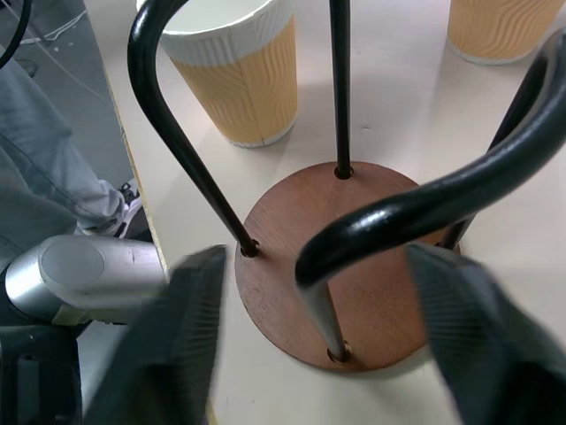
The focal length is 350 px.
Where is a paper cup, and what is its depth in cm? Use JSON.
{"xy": [231, 48], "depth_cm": 15.6}
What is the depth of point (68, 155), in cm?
90.5
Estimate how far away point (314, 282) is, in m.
0.07
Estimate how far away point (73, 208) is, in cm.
94.6
